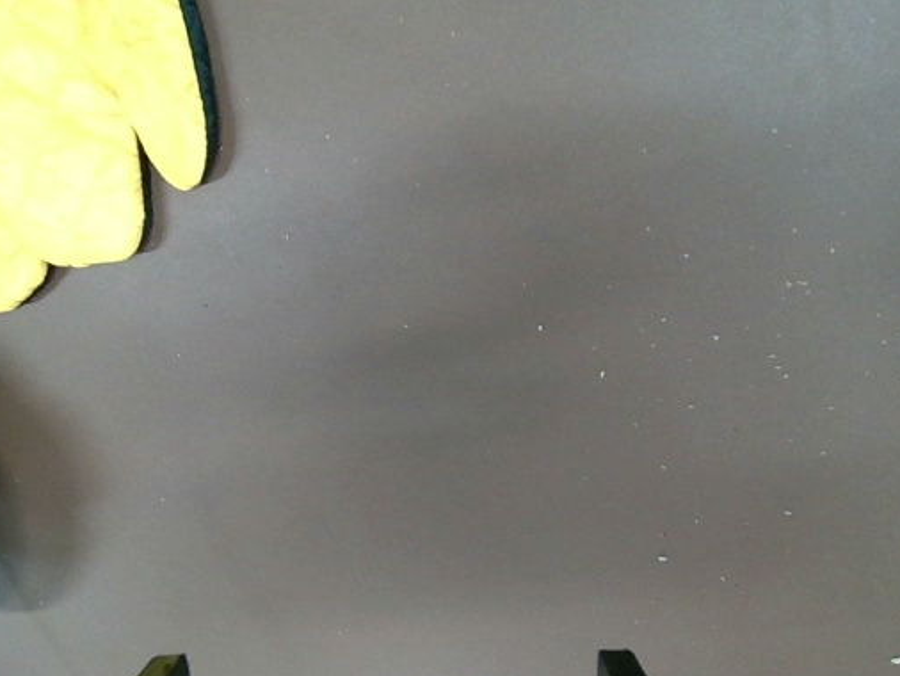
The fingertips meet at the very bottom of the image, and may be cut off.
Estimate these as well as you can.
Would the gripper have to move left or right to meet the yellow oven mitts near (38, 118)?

left

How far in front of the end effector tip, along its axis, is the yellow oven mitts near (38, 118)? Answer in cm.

Close to 25.3 centimetres.

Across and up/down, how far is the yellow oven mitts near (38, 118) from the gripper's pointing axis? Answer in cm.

Go 21.7 centimetres to the left and 20.1 centimetres up.

